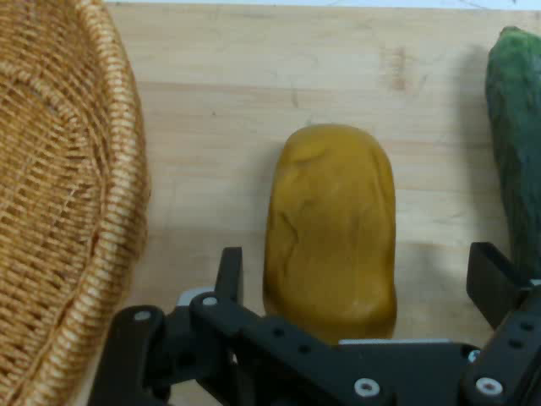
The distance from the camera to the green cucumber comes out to 204 mm.
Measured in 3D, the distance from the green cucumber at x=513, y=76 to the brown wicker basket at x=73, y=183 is 193 mm.
